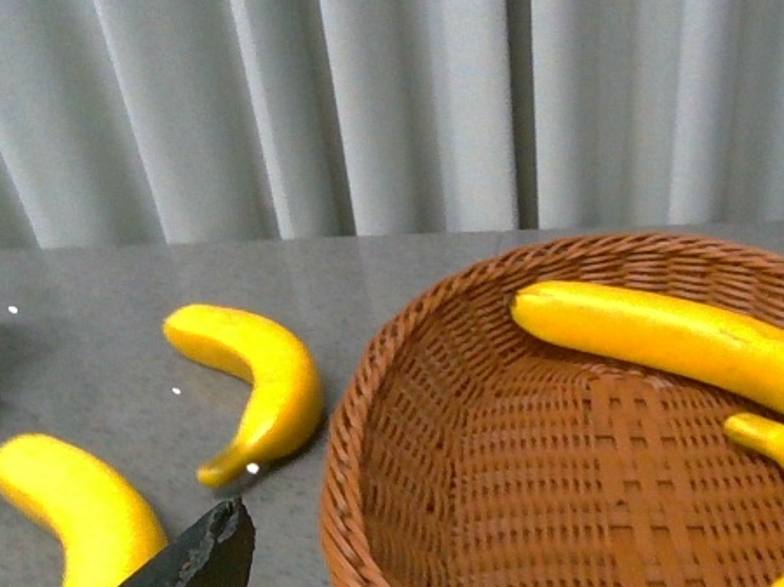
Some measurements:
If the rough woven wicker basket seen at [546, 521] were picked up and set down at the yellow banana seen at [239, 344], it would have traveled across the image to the left.
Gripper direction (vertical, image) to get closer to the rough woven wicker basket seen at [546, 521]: down.
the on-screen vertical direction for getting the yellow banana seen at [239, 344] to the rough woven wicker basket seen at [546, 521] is down
